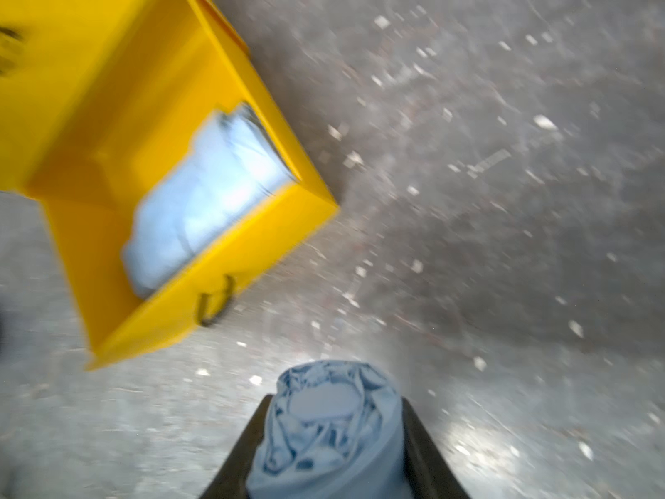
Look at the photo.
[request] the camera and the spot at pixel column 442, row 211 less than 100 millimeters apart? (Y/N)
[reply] N.
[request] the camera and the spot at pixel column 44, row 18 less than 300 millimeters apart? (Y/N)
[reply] Y.
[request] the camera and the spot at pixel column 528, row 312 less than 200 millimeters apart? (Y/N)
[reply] Y.
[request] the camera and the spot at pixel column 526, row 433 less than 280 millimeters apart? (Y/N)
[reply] Y.
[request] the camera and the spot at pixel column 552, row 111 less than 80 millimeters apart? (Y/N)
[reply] N.
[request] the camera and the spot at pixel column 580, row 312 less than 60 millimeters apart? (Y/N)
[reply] N.
